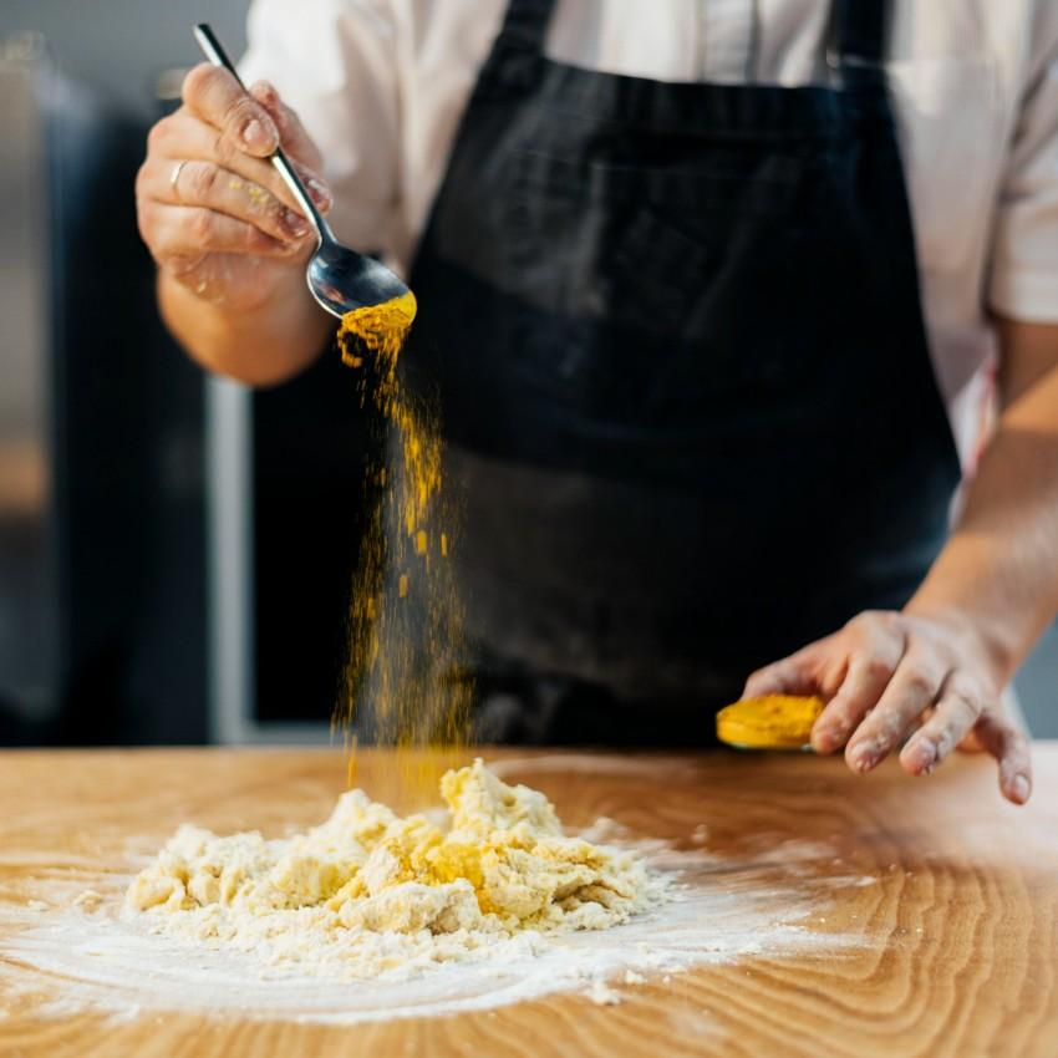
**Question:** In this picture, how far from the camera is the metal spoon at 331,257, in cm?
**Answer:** 91 centimeters

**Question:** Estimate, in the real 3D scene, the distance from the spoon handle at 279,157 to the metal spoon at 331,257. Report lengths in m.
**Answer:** 0.05 meters

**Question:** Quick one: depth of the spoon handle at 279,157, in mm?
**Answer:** 897 millimeters

